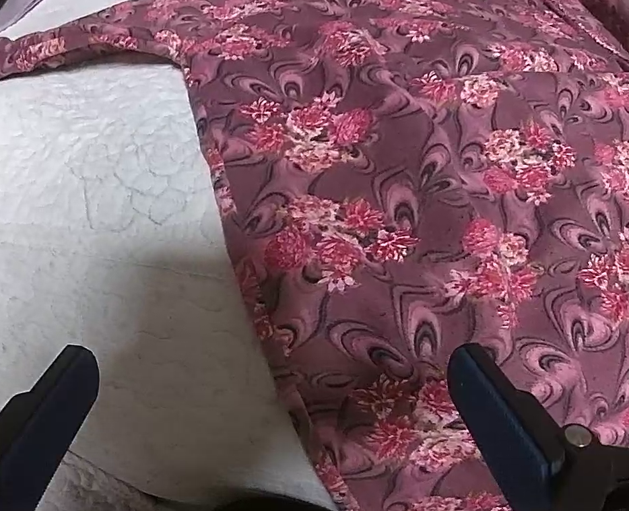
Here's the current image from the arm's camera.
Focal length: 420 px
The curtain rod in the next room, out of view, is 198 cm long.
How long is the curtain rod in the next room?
198 cm
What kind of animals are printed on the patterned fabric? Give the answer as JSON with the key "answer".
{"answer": "The fabric isn't printed with animals; it has clusters of flowers and swirling shapes."}
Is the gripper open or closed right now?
It is open.
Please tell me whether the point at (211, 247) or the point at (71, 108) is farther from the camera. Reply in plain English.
My answer is the point at (71, 108).
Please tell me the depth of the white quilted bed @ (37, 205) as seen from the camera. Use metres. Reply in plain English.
It's roughly 0.213 m from the lens.
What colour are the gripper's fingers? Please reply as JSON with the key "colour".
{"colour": "black"}
